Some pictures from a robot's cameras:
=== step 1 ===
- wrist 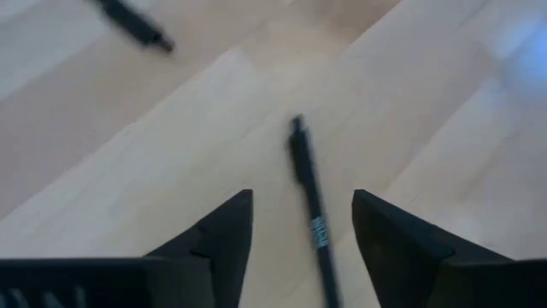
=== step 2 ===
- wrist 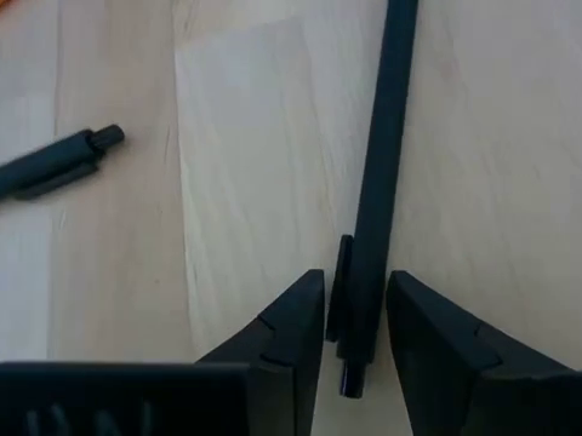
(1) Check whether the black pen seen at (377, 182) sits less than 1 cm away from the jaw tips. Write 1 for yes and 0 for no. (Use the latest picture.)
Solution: 0
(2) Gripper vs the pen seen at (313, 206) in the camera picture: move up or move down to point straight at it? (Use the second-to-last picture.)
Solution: down
